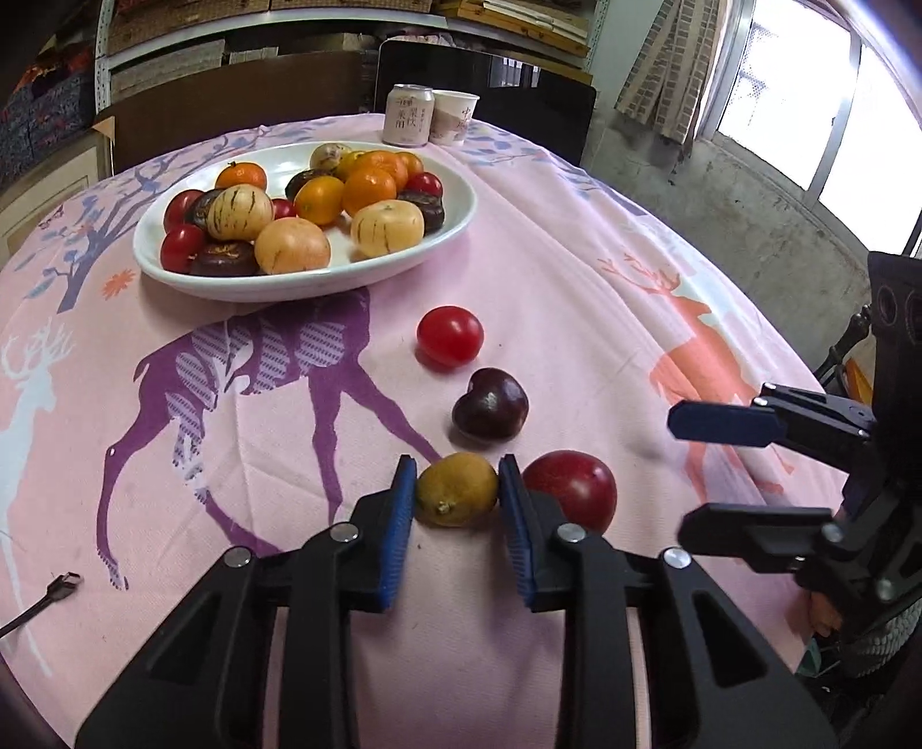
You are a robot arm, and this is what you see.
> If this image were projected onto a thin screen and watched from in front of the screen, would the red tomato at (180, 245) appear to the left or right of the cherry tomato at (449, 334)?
Left.
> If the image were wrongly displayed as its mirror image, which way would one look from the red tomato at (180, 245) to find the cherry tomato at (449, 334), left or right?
Left.
